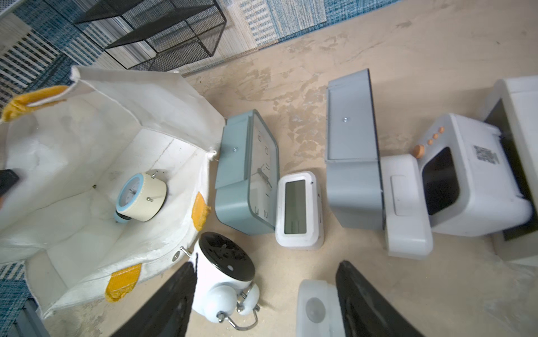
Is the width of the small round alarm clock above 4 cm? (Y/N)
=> Y.
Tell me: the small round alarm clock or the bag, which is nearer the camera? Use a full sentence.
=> Measured from the camera, the closer of the small round alarm clock and the bag is the bag.
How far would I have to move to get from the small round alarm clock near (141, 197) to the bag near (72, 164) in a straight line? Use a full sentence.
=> The distance separating the small round alarm clock and the bag is roughly 10.7 cm.
